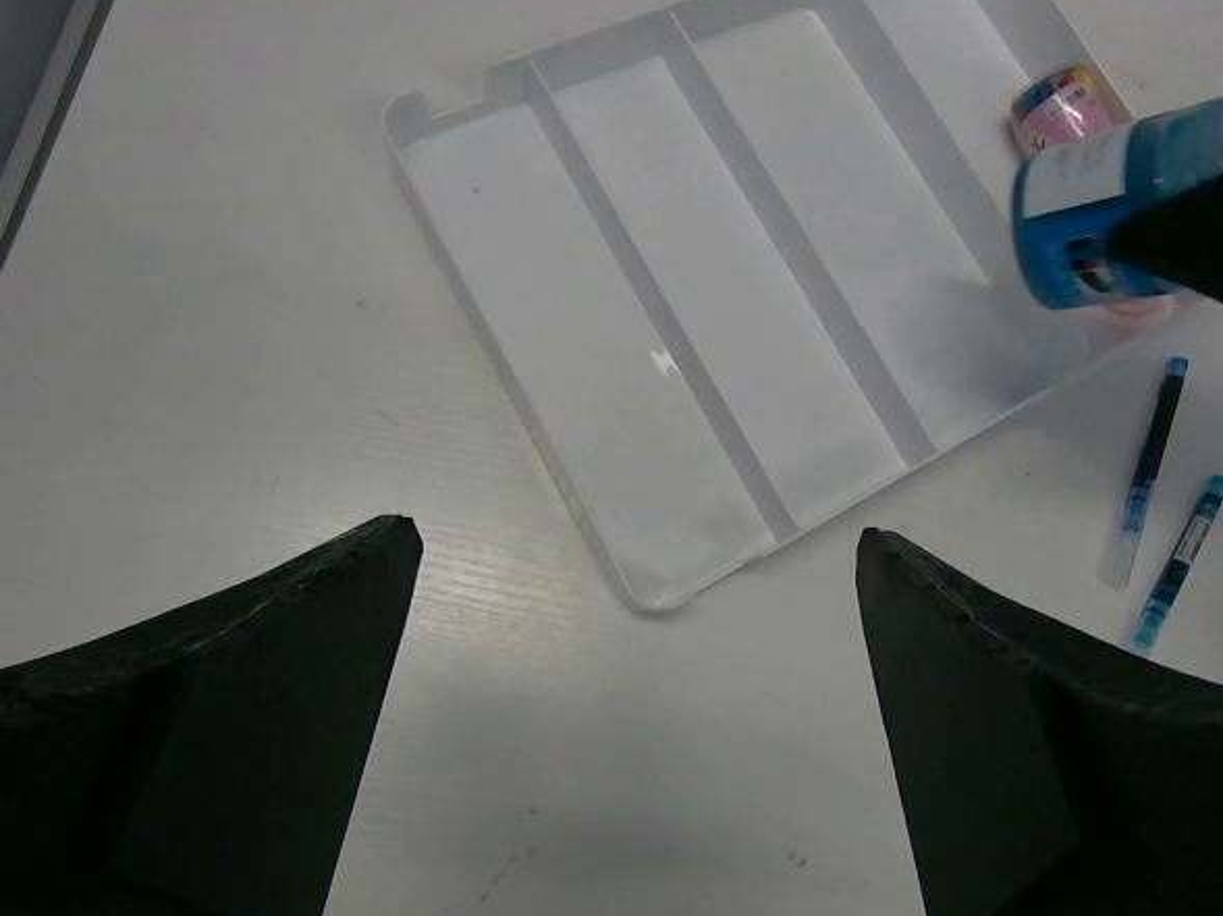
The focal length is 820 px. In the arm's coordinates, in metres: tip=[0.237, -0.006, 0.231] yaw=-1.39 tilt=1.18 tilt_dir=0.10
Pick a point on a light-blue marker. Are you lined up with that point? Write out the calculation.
Light-blue marker: pixel (1165, 593)
Spot straight below the gripper: (551, 628)
Offset right in the image ≈ 0.313 m
Offset up in the image ≈ 0.023 m
Image right, in the arm's axes = (cos(yaw), sin(yaw)) = (cos(-1.39), sin(-1.39)) = (0.180, -0.984)
Image up, in the arm's axes = (-sin(yaw), cos(yaw)) = (0.984, 0.180)
Move = offset right · image right + offset up · image up = 0.313 · (0.180, -0.984) + 0.023 · (0.984, 0.180) = (0.079, -0.304) m
Target = tip + move = (0.237, -0.006) + (0.079, -0.304) = (0.316, -0.310) m
Length of the move = √(0.079² + (-0.304)²) = 0.314 m
Lined up (within 0.02 m)? 0.314 ≥ 0.02, so no
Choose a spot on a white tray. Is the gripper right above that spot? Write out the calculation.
White tray: pixel (713, 214)
Spot straight below the gripper: (551, 628)
Offset right in the image ≈ 0.073 m
Offset up in the image ≈ 0.210 m
Image right, in the arm's axes = (cos(yaw), sin(yaw)) = (cos(-1.39), sin(-1.39)) = (0.180, -0.984)
Image up, in the arm's axes = (-sin(yaw), cos(yaw)) = (0.984, 0.180)
Move = offset right · image right + offset up · image up = 0.073 · (0.180, -0.984) + 0.210 · (0.984, 0.180) = (0.220, -0.034) m
Target = tip + move = (0.237, -0.006) + (0.220, -0.034) = (0.457, -0.040) m
Length of the move = √(0.220² + (-0.034)²) = 0.223 m
Lined up (within 0.02 m)? 0.223 ≥ 0.02, so no
